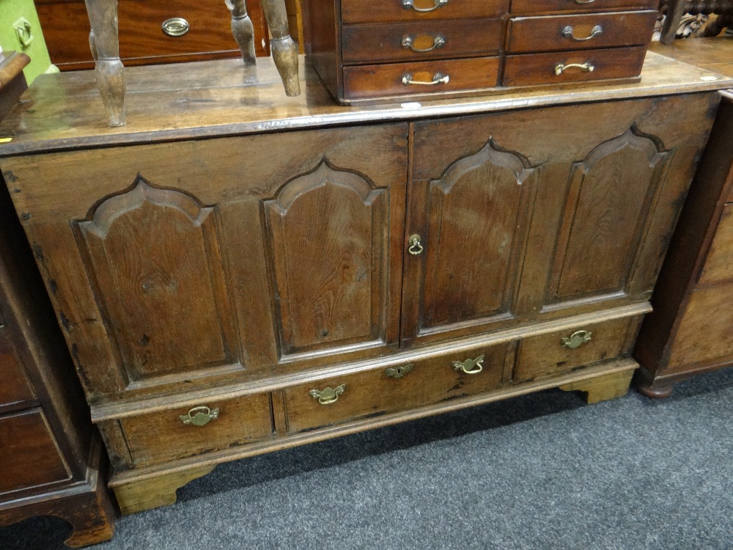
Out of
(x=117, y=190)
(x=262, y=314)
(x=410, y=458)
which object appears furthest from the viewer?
(x=410, y=458)

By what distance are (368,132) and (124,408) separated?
0.86 metres

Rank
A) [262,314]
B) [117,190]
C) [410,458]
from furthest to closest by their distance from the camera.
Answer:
[410,458], [262,314], [117,190]

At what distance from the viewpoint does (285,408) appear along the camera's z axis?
59.2 inches

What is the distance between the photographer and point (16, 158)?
102 cm

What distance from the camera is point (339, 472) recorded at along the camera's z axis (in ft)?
5.39

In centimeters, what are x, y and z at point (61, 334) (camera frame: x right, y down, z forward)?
(-75, 15, 142)

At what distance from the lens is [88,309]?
3.98 feet

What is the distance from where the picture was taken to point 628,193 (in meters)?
1.45

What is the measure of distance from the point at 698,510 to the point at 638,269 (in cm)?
66

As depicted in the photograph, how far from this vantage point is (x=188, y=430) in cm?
146

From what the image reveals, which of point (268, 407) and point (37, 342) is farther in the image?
point (268, 407)

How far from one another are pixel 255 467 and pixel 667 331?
4.20ft

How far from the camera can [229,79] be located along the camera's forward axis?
135cm

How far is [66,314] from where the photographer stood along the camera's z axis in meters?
1.21

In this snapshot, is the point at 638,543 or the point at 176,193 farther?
the point at 638,543

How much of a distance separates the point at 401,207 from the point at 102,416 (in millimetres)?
846

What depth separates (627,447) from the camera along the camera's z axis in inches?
66.9

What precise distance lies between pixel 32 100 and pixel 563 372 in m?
1.57

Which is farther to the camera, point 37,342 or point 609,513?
point 609,513

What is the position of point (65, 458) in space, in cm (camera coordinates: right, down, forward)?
(-70, 42, 132)

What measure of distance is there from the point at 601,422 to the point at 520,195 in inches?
33.7

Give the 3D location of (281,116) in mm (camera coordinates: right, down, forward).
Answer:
(-168, -313, 1127)
